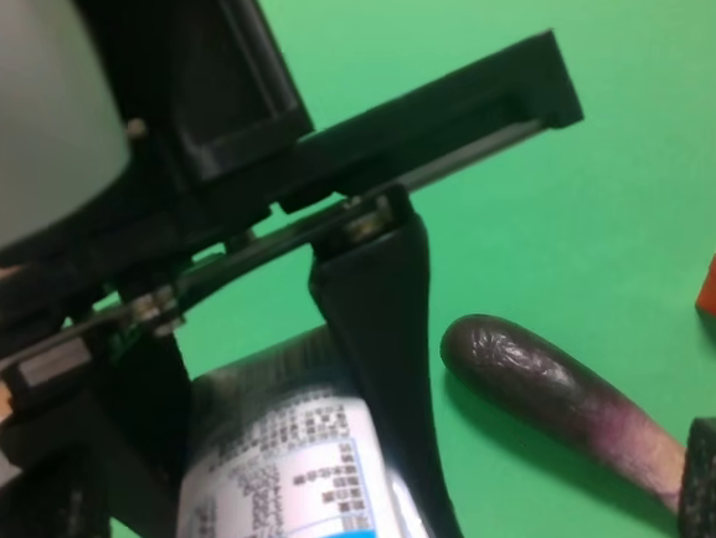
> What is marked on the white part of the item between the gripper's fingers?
It has rows of small dark printed text on it.
> Where along the depth axis is the spot at (602,241), counting from the camera?
About 382 mm.
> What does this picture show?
A black robotic gripper is holding an item with a printed white label above a green surface, with a long dark purple object that looks like an eggplant lying nearby.
> 90 mm: is the spot at (124,440) farther than that from the camera?
Yes.
> How far does the camera sit from the point at (279,485)?
About 122 mm.
